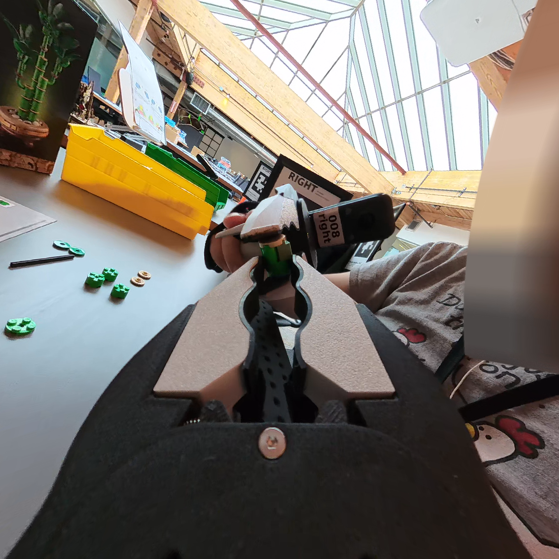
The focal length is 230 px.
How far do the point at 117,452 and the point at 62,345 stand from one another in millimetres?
196

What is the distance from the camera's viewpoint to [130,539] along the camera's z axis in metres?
0.039

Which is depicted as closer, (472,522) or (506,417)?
(472,522)

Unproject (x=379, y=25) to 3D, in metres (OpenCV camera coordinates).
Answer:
(2.056, -5.201, 4.808)

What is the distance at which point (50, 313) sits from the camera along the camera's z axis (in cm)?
20.8

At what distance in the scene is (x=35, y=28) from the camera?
32.0 cm

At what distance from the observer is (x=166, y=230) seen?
556mm

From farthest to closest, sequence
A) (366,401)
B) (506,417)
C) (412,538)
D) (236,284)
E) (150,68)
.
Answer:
(150,68) → (506,417) → (236,284) → (366,401) → (412,538)

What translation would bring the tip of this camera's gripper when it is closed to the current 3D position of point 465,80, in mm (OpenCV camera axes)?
(3383, -3601, 4108)

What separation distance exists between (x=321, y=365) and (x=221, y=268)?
0.211 meters

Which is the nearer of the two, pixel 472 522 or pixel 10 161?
pixel 472 522

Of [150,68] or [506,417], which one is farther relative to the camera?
[150,68]

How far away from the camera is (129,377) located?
0.222 feet

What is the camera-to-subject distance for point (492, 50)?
1.645 metres

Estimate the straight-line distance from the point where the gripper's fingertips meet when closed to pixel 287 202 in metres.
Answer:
0.051

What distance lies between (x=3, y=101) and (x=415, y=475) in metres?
0.584

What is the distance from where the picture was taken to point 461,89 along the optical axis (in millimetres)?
4447

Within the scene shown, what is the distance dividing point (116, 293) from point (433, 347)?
1.280ft

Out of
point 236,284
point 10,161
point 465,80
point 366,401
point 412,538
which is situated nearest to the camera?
point 412,538

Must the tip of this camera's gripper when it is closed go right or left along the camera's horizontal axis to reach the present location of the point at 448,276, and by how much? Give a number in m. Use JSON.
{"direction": "right", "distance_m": 0.252}

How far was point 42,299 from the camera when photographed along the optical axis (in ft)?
0.706

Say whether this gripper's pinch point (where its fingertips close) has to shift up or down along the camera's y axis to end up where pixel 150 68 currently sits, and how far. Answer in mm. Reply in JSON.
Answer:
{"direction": "up", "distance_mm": 1151}

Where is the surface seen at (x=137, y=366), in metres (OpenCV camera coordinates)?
(-0.043, 0.026, 0.071)

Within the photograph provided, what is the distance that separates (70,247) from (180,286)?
0.141m

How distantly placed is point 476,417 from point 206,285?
0.406 metres

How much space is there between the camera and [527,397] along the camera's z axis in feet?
0.723

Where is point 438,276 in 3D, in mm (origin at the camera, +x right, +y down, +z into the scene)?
(243, -4, 358)
